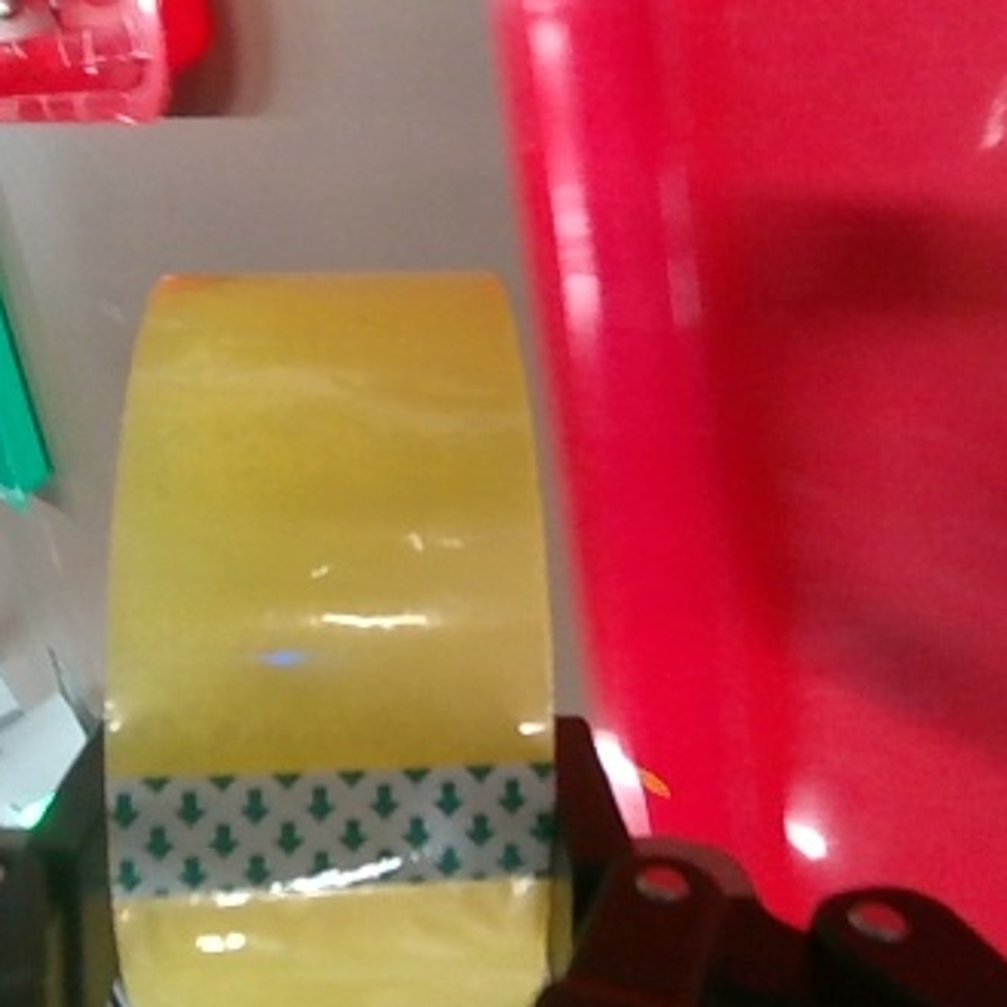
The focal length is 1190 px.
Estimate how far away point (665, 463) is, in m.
0.289
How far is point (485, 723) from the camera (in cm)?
13.7
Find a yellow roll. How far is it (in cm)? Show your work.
Location: (329, 653)
Edge pixels: (107, 675), (551, 670)
Size in pixels = sqrt((551 - 107)^2 + (675 - 670)^2) = 444 px
Real size ≈ 5.2 cm
Depth = focal length * real size / size in pixels = 1190 * 5.2 / 444 = 13.9 cm
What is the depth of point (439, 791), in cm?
13.6
